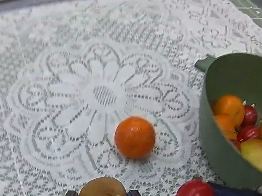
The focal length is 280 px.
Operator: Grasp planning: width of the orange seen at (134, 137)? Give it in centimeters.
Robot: 4.3 centimeters
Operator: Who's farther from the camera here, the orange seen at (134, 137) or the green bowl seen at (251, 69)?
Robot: The green bowl
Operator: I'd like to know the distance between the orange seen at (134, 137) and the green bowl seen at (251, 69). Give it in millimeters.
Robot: 195 millimeters
